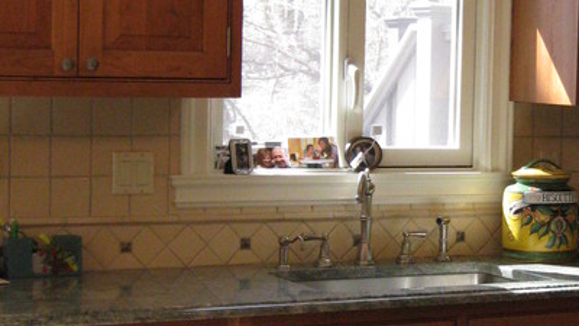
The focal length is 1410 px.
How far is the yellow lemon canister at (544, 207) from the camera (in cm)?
445.3
